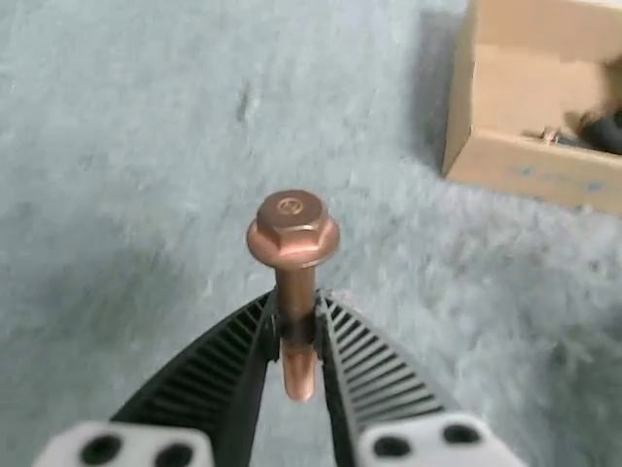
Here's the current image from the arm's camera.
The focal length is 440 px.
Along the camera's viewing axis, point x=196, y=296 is 10.5 inches out.
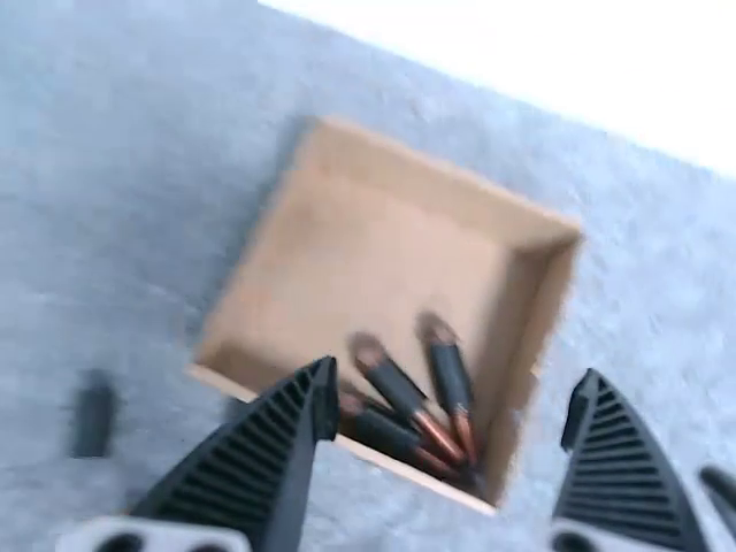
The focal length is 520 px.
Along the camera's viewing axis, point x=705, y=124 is 12.7 inches out.
